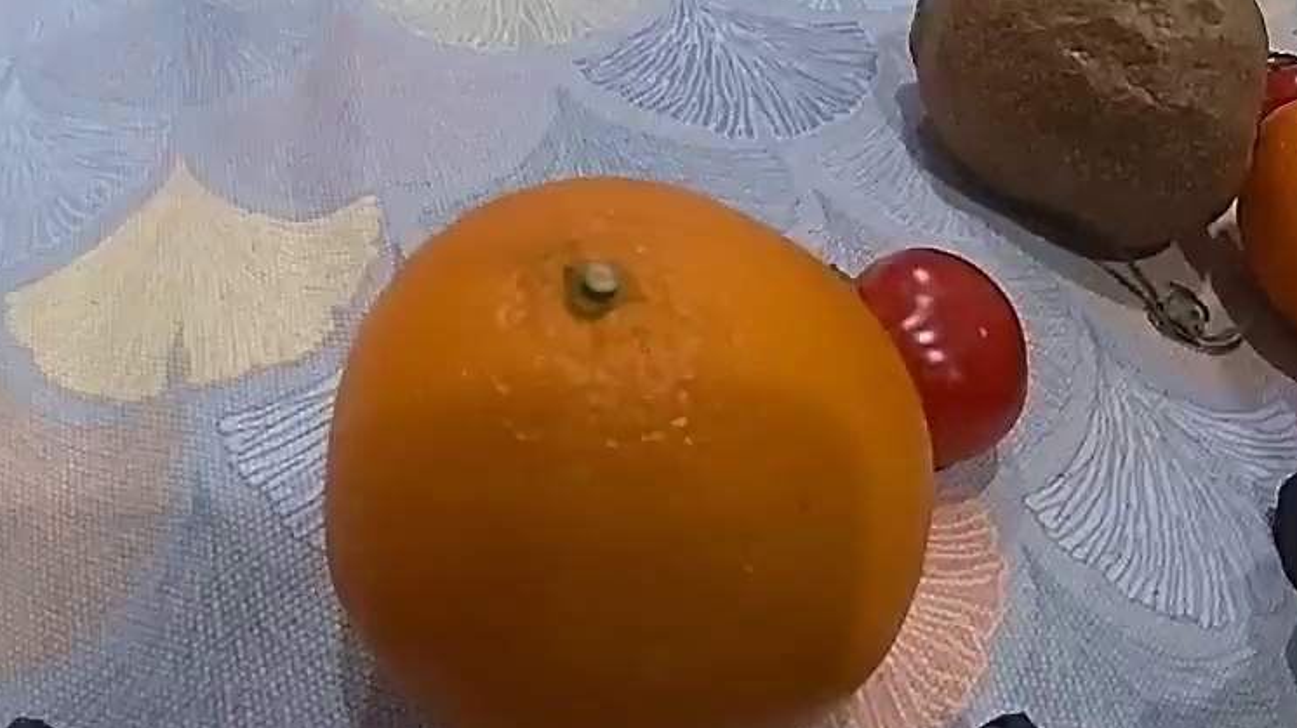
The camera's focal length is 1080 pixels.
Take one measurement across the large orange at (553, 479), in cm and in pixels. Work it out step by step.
Actual size: about 5.1 cm
Edge pixels: (325, 479), (932, 479)
Size in pixels = 932 - 325 = 607 px
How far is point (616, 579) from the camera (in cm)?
7.7
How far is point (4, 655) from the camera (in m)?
0.12
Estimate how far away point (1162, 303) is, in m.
0.15
